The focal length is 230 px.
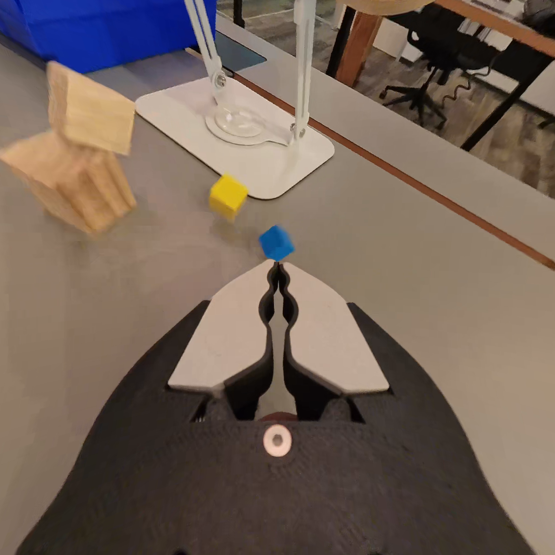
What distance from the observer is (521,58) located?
3.141 ft

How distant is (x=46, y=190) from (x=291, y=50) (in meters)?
3.257

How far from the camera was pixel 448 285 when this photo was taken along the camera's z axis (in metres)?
0.244

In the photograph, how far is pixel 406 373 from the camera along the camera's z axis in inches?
2.71

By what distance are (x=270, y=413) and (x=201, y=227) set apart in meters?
0.168

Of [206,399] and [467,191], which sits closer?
[206,399]

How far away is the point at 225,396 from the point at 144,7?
484mm

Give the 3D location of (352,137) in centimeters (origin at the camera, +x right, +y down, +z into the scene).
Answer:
(11.3, -21.1, 35.0)

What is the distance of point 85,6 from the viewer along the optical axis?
261 mm

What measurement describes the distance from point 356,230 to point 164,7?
0.409 metres

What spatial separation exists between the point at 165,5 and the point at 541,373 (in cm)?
62.0

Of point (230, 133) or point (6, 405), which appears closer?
point (6, 405)

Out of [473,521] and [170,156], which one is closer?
[473,521]

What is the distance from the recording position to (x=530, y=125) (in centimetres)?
271.6

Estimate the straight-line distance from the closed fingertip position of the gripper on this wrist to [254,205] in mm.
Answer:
127

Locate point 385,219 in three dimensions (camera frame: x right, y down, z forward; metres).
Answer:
(0.128, -0.069, 0.276)

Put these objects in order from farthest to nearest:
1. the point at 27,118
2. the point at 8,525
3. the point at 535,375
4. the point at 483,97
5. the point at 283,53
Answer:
1. the point at 483,97
2. the point at 283,53
3. the point at 27,118
4. the point at 535,375
5. the point at 8,525

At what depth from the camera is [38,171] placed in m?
0.156

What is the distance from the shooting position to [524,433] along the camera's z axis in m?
0.185

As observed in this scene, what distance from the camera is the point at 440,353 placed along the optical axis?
0.205 metres

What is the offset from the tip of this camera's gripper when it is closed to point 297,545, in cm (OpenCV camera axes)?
(0.3, 5.1, -10.7)

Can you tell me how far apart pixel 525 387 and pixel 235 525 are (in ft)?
0.931

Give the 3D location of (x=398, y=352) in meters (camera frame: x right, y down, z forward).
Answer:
(0.039, 0.024, 0.075)

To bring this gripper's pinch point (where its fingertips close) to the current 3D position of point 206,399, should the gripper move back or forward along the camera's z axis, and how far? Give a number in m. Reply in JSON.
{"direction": "back", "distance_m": 0.083}

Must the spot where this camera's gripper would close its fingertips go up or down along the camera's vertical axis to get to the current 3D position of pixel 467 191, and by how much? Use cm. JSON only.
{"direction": "up", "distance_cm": 11.7}

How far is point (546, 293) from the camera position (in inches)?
10.48

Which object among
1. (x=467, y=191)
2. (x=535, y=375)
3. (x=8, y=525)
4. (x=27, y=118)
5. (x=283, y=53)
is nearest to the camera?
(x=8, y=525)
